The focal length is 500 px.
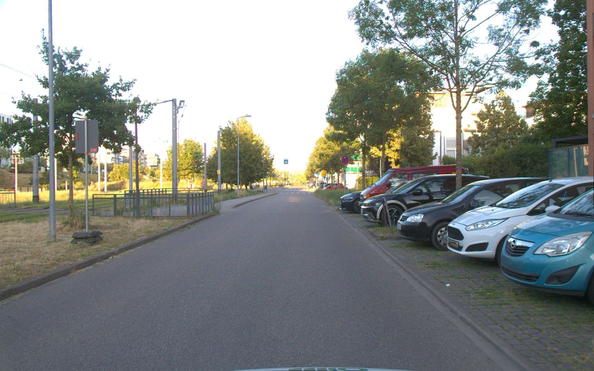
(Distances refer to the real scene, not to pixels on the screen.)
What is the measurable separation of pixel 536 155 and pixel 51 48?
60.7 feet

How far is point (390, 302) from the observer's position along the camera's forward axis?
6445 millimetres

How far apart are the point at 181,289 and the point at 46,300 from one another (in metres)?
1.78

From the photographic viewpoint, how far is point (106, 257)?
1034 cm

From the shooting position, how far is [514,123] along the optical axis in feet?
195

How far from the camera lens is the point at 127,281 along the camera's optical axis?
7.74 m

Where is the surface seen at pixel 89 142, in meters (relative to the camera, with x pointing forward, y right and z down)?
(11.93, -5.07, -0.92)

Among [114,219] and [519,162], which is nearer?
[114,219]

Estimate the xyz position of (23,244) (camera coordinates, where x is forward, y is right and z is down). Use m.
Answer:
(11.37, -6.32, 1.35)

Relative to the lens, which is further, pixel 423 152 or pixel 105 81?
pixel 423 152

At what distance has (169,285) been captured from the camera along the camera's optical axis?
292 inches

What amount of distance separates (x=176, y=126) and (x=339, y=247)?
2233 cm

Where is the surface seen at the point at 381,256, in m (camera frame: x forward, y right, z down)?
(10.40, 1.66, 1.46)

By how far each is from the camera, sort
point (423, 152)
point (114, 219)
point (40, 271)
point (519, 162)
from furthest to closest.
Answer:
point (423, 152), point (519, 162), point (114, 219), point (40, 271)

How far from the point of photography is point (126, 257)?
10.5 meters

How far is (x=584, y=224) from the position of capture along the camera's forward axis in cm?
589

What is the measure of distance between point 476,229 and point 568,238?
8.66ft

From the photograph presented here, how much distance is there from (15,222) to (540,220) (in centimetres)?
1617

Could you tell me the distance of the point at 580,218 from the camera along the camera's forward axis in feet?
20.4

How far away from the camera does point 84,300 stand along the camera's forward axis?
6.71 meters

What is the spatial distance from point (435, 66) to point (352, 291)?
327 inches

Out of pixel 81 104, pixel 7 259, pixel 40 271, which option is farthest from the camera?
pixel 81 104

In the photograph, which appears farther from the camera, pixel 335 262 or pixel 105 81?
pixel 105 81
